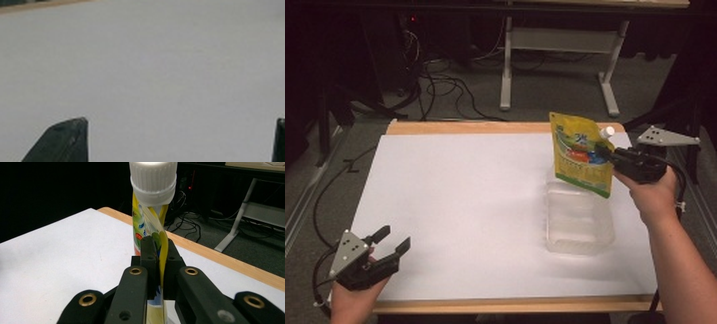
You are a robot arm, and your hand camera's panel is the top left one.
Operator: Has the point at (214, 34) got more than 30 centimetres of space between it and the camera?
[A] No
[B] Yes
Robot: [B] Yes
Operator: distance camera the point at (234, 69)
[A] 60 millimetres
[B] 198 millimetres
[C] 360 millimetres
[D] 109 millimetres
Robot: [C] 360 millimetres
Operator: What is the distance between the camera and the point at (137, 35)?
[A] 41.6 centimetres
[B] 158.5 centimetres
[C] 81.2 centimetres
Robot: [A] 41.6 centimetres
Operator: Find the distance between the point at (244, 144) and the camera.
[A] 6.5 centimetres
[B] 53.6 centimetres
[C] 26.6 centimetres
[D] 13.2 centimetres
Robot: [C] 26.6 centimetres
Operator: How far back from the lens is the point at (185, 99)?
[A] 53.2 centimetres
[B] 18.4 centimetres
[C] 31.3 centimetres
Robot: [C] 31.3 centimetres
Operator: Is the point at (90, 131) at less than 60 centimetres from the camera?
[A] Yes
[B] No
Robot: [A] Yes
